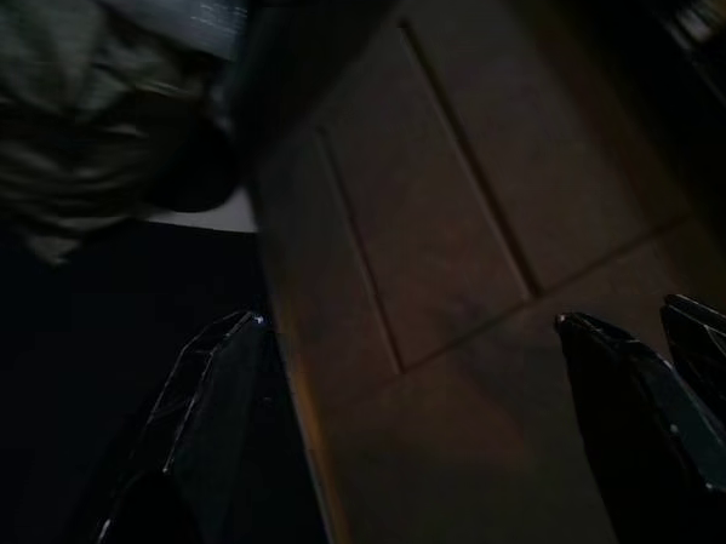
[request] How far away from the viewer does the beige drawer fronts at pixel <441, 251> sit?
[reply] Approx. 0.680 meters
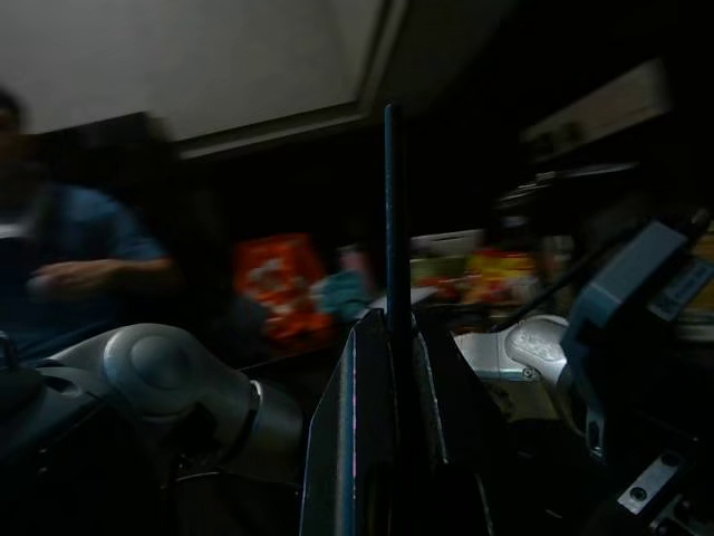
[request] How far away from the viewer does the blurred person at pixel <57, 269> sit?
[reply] Approx. 0.847 meters
